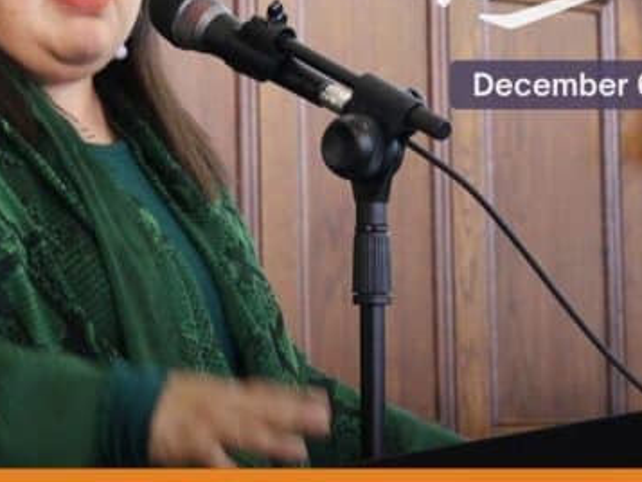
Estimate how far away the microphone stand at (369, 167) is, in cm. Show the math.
Edge pixels: (242, 22), (384, 451)
Actual size ≈ 30.5 cm
Apparent size = sqrt((384 - 242)^2 + (451 - 22)^2) = 452 px
Focal length ≈ 4260 px
Distance from the camera = focal length * actual size / apparent size = 4260 * 30.5 / 452 = 287.5 cm
